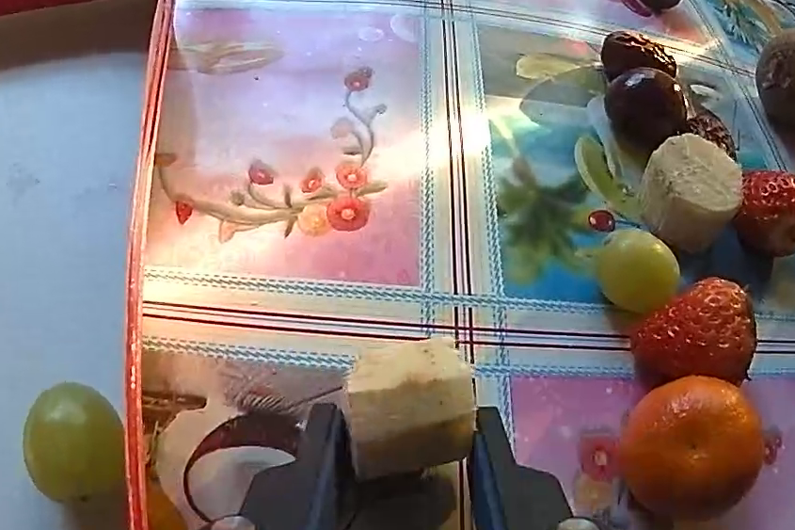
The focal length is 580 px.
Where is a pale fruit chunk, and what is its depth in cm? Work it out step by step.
Location: (409, 394)
Edges: (347, 416), (474, 397)
Span in the image = sqrt((474 - 347)**2 + (416 - 397)**2) = 128 px
Physical span ~ 2.5 cm
Depth = focal length * physical span / span in the image = 580 * 2.5 / 128 = 11.3 cm
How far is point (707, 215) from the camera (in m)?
0.154
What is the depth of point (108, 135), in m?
0.159
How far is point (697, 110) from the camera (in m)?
0.210
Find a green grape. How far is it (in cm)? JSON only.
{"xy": [74, 433], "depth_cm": 9.6}
